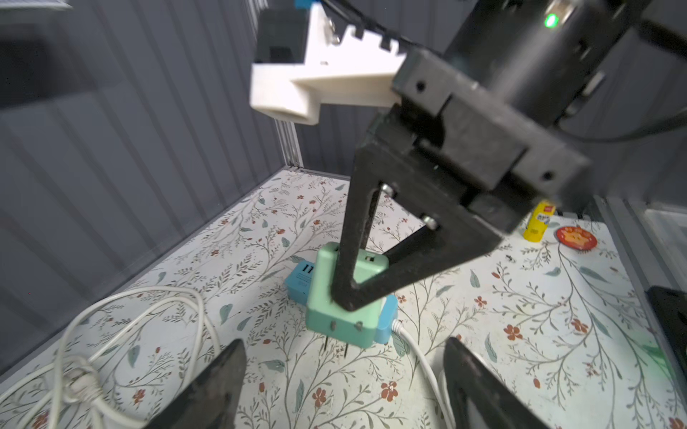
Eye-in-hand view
Can you tell me the distance from the gripper's fingers to the mint green plug, in centimeters? Format: JSON
Answer:
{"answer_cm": 3.1}
